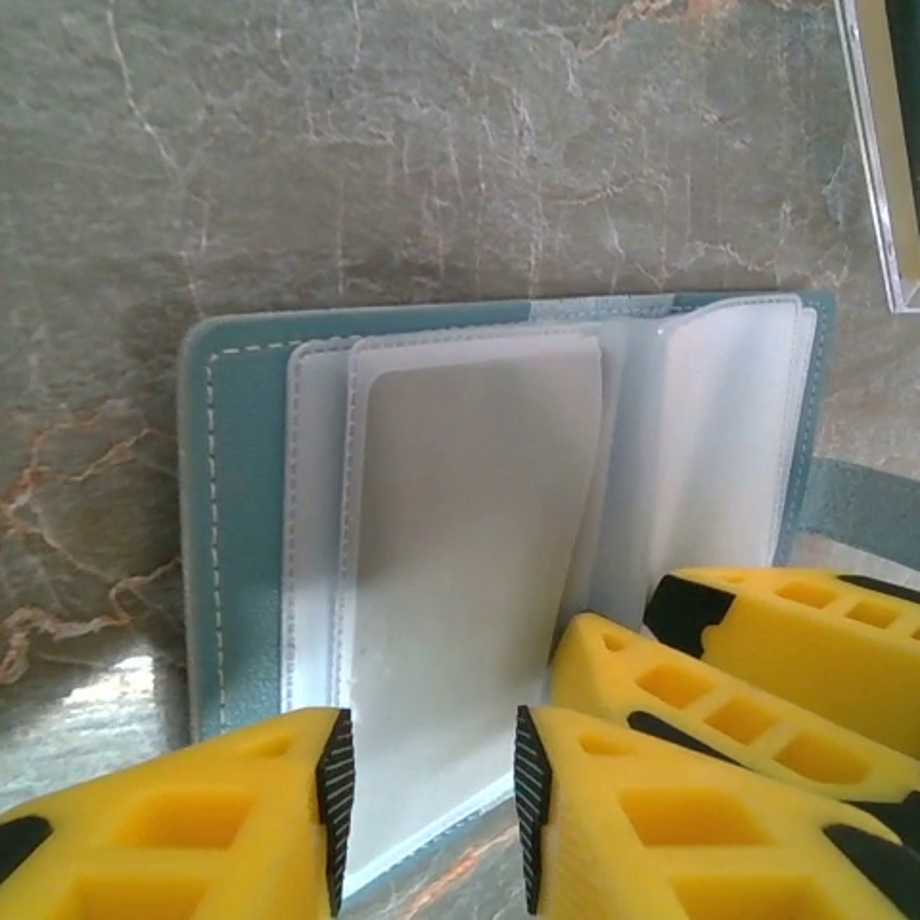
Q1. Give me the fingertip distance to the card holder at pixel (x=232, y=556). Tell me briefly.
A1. My estimate: 3.5 cm.

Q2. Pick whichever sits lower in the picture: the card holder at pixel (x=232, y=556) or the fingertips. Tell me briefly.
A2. The fingertips are lower in the picture.

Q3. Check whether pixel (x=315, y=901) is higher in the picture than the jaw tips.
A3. No.

